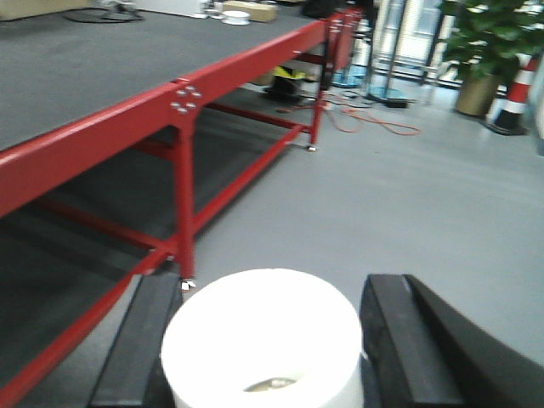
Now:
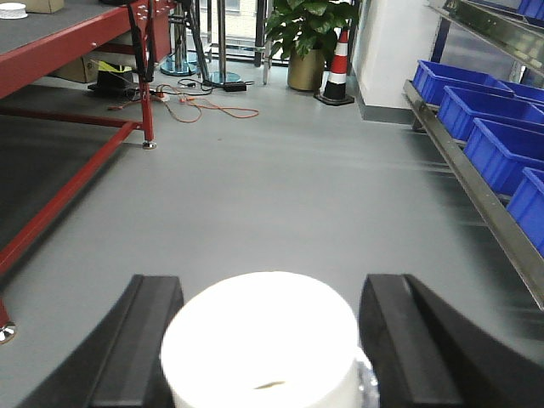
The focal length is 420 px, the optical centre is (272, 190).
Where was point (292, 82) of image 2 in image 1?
[460, 106]
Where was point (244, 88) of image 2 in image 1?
[406, 106]
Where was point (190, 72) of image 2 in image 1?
[355, 85]
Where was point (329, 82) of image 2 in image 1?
[503, 109]
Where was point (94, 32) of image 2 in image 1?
[298, 42]
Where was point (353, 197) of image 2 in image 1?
[512, 228]
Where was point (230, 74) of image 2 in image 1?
[394, 90]
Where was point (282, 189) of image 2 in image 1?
[435, 206]
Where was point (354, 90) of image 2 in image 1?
[530, 122]
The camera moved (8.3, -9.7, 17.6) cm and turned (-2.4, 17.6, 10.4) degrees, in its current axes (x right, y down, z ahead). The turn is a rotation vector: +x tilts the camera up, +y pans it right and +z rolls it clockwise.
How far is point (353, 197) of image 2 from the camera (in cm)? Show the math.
Same point in image 1: (512, 228)
Lens distortion: small
Without the rotation = (512, 228) rotated by (2.4, -17.6, -10.4) degrees = (364, 179)
Disparity in y = 179 − 197 = -18 px
Pixels from centre = 179 − 190 = -11 px
Depth = (focal length × move down − pixels from centre × move ahead) ÷ disparity = (420 × (-9.7) − (-11) × 17.6) ÷ (-18) = (-4074 − (-193.6)) ÷ (-18) = -3880.4 ÷ (-18) = 215.6 cm
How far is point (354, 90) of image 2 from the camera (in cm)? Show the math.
Same point in image 1: (530, 122)
Lens distortion: small
Without the rotation = (530, 122) rotated by (2.4, -17.6, -10.4) degrees = (363, 83)
Disparity in x = 363 − 354 = 9 px, too small to triangulate
Depth ≈ 334.2 cm
